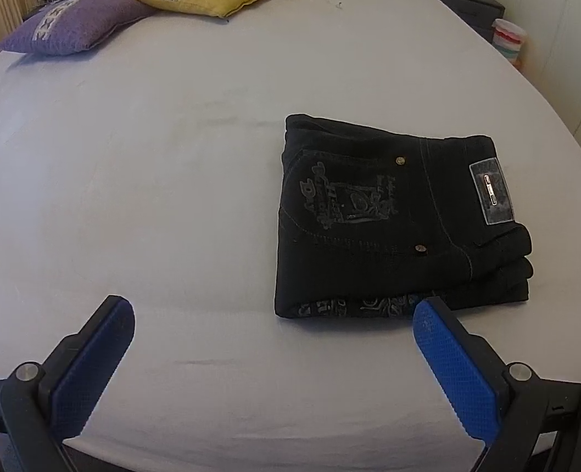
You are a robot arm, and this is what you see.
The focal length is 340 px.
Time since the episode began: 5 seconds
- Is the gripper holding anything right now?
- No, the gripper is open and isn't holding anything.
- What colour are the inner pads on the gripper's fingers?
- The inner pads are blue.
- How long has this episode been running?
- 5 seconds
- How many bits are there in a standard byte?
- Eight bits
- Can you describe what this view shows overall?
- A folded dark garment with stitched and printed details lies on a wide white surface. Two gripper fingers reach in from the lower corners, and a couple of cushions sit at the far edge.
- How far are the bed near (x=119, y=190) and the pants near (x=400, y=223) from each other in millimetres?
- 292 mm.
